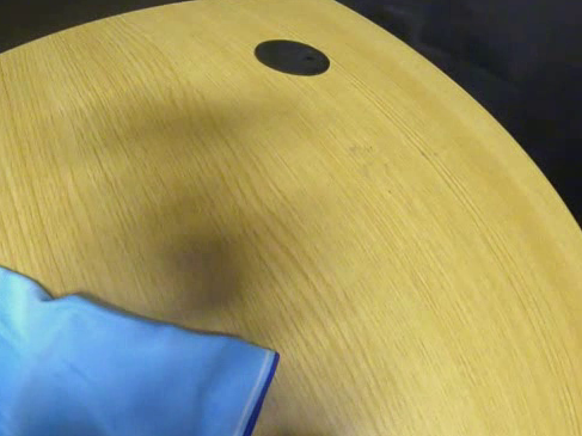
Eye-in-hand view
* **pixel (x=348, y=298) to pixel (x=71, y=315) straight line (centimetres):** 11.2
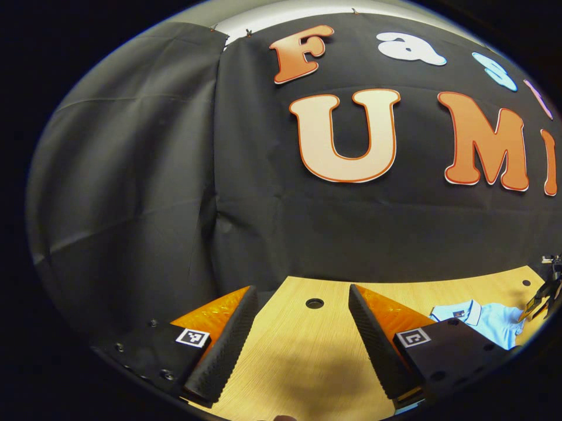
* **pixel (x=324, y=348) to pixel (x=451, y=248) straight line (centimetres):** 51.6
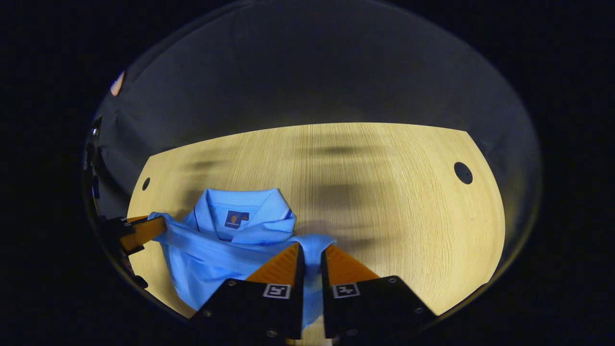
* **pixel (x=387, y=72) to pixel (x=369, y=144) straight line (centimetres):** 16.2
